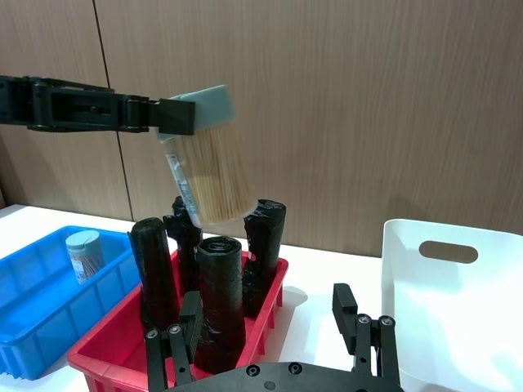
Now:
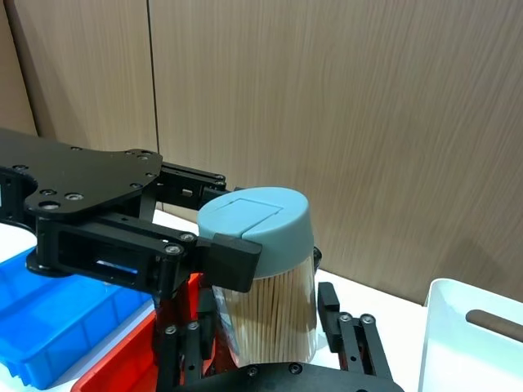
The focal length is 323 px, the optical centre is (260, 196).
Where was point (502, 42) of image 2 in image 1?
[397, 19]
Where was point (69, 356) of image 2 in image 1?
[57, 344]
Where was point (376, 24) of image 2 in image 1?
[300, 18]
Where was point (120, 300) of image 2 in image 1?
[103, 290]
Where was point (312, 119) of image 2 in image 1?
[261, 107]
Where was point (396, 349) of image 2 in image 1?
[367, 294]
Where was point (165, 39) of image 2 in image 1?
[118, 56]
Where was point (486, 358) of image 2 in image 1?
[442, 284]
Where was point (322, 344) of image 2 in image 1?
[301, 301]
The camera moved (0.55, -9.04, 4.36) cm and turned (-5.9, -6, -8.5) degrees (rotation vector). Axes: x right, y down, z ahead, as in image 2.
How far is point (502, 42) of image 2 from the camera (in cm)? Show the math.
In image 1: (397, 19)
Lens distortion: small
With the camera's turn undone = (397, 19) rotated by (5.9, 6, 8.5) degrees = (481, -11)
Parallax in y = -11 - 42 = -53 px
Pixels from centre = -11 - 196 = -207 px
Depth = (focal length · move down - pixels from centre · move ahead) / parallax = (323 · (-9.04) - (-207) · 4.36) / (-53) = (-2919.92 - (-902.52)) / (-53) = -2017.4 / (-53) = 38.1 cm
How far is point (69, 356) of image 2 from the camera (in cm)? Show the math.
In image 1: (57, 344)
Lens distortion: small
With the camera's turn undone = (57, 344) rotated by (5.9, 6, 8.5) degrees = (92, 272)
Parallax in y = 272 - 356 = -84 px
Pixels from centre = 272 - 196 = 76 px
Depth = (focal length · move down - pixels from centre · move ahead) / parallax = (323 · (-9.04) - 76 · 4.36) / (-84) = (-2919.92 - 331.36) / (-84) = -3251.28 / (-84) = 38.7 cm
